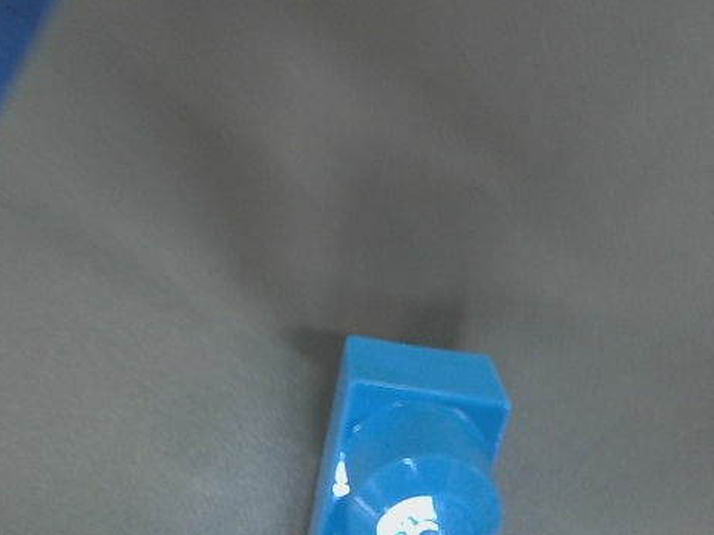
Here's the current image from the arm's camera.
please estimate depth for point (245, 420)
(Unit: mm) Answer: roughly 192 millimeters
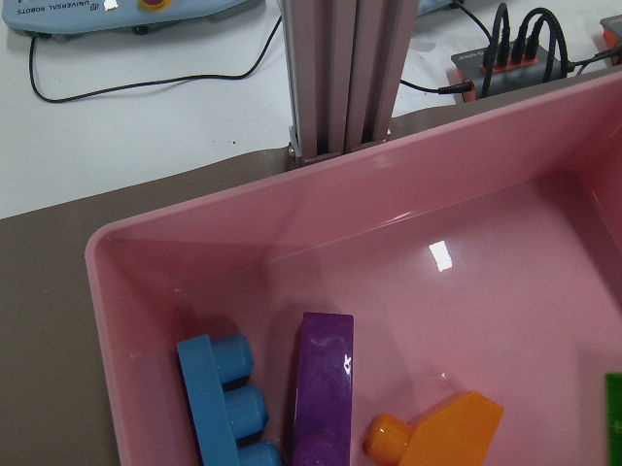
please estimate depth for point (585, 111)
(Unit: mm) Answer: roughly 263 millimeters
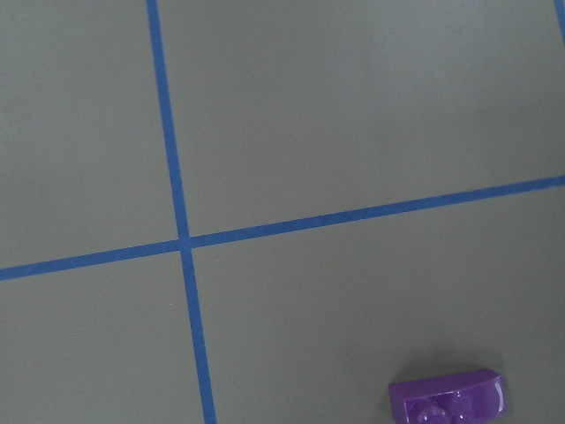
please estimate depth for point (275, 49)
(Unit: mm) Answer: roughly 390 millimeters
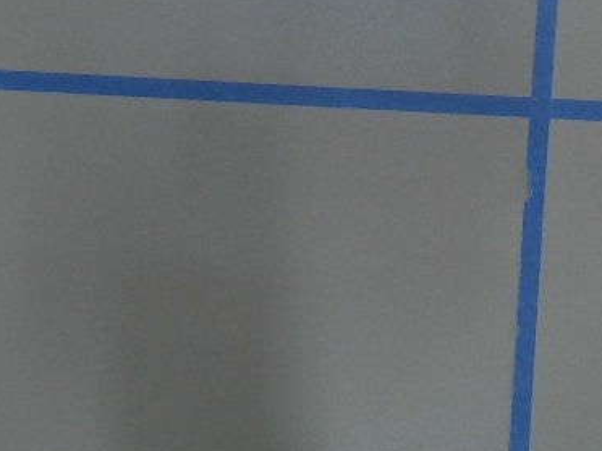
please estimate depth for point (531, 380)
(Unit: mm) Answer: roughly 371 millimeters
